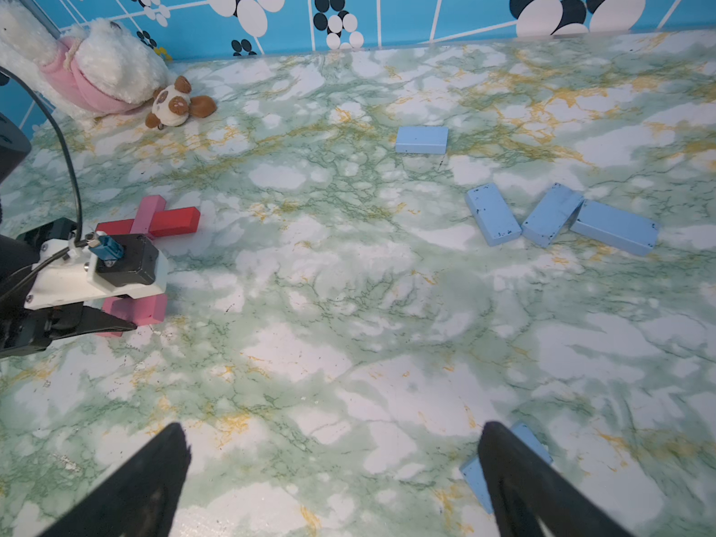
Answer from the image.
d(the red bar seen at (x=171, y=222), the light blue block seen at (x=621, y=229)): 49 centimetres
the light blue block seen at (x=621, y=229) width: 3 centimetres
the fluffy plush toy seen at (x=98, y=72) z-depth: 44 centimetres
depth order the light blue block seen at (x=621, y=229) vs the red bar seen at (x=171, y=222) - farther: the red bar
